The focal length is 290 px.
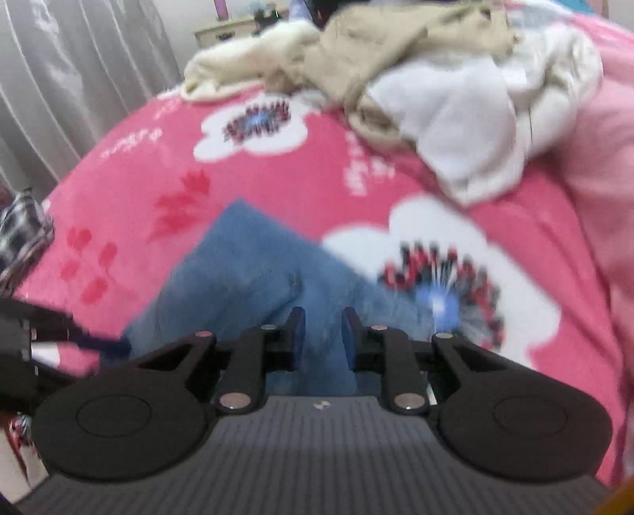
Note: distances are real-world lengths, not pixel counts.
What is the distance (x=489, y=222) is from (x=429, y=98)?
0.455 feet

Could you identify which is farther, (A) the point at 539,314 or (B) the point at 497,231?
(B) the point at 497,231

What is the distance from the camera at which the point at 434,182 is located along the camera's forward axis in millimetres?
281

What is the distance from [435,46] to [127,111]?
1631mm

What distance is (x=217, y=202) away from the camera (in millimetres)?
333

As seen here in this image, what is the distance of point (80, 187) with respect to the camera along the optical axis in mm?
446

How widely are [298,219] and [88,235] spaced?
0.332 meters

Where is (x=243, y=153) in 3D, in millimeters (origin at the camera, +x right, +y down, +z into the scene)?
(-110, -127, 391)

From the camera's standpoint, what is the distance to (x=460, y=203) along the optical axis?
254mm

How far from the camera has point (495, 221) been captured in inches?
9.71

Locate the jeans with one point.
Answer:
[245,269]

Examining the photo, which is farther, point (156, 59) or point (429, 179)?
point (156, 59)

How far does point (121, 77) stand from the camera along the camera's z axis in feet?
3.636

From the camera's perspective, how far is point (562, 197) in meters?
0.246

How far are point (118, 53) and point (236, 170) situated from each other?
4.796ft

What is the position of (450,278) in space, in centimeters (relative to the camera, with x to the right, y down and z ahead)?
(10.8, 2.9, 22.8)

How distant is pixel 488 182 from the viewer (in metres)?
0.249

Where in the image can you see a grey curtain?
(58, 79)

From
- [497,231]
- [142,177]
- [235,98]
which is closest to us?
[497,231]
